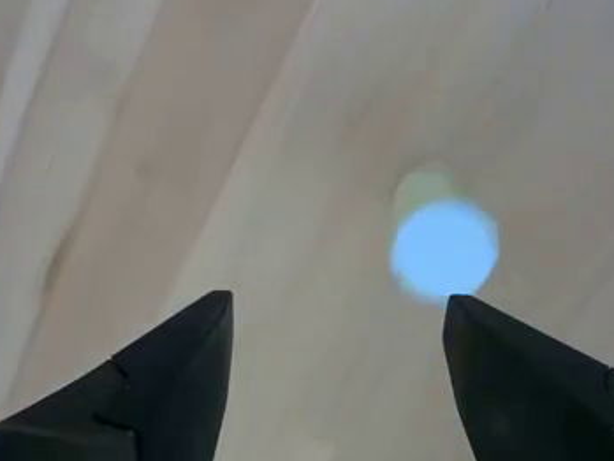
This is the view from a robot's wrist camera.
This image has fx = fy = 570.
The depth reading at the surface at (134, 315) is 24.0 centimeters.
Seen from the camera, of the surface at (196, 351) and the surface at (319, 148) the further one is the surface at (319, 148).
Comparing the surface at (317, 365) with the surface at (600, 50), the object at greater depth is the surface at (317, 365).
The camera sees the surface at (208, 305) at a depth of 9.7 centimeters.
